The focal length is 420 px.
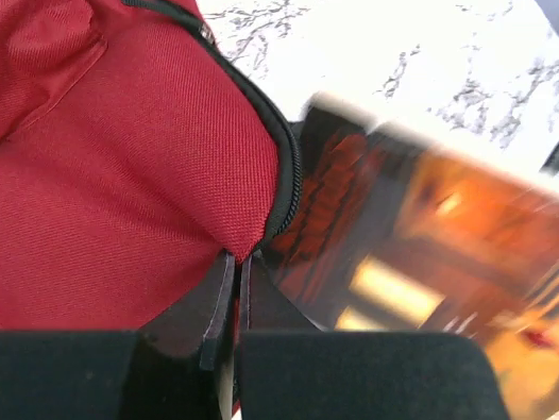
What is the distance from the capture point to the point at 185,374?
0.046 metres

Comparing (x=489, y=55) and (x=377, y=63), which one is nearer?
(x=377, y=63)

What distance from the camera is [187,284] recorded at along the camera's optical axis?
0.181m

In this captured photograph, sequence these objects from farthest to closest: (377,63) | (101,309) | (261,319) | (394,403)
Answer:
(377,63)
(101,309)
(261,319)
(394,403)

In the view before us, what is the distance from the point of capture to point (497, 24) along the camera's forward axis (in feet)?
1.450

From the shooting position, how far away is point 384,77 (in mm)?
390

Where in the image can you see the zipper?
[286, 173]

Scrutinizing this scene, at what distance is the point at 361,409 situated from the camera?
0.030 meters

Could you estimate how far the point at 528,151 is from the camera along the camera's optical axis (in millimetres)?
468

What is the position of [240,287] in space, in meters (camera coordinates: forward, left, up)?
(0.111, 0.010, -0.021)

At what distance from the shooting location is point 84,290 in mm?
189

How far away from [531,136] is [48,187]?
48.1cm

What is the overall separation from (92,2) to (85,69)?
4.5 cm

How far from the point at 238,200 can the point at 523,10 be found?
464 millimetres

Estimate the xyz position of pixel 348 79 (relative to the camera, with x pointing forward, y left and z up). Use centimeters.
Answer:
(37.6, -6.1, 11.7)

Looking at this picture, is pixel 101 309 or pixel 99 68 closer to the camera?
pixel 101 309

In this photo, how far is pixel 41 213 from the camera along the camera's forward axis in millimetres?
199

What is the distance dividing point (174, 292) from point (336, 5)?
0.301 meters
